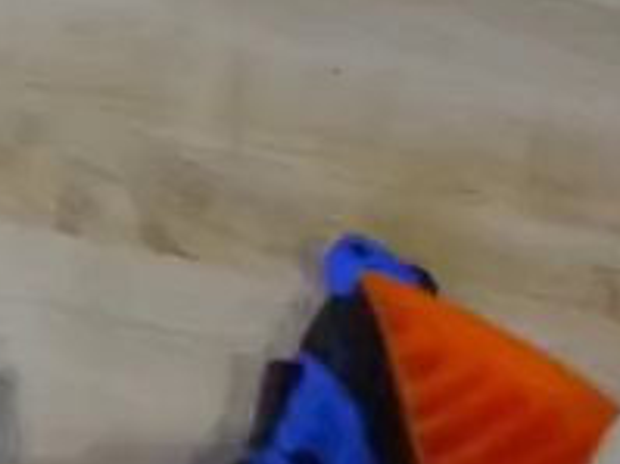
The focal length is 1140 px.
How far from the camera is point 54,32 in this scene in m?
0.456

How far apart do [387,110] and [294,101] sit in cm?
3.9

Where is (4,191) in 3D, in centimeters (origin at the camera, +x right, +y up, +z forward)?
(-11.9, 1.6, 43.4)

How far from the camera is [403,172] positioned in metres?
0.483

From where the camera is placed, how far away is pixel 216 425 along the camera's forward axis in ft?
1.429

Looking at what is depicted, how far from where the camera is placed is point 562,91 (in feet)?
1.680

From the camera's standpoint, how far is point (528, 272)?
0.487m

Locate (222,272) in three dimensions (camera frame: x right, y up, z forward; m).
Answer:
(-0.035, -0.016, 0.451)

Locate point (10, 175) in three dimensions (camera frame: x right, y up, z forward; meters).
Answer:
(-0.117, 0.022, 0.436)

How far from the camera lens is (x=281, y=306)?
45.4 centimetres

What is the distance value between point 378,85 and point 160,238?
11.4 centimetres

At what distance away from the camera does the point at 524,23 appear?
20.29 inches

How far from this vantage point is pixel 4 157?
43.7cm

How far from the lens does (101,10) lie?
0.464 meters

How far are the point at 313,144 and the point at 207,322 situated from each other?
3.42 inches
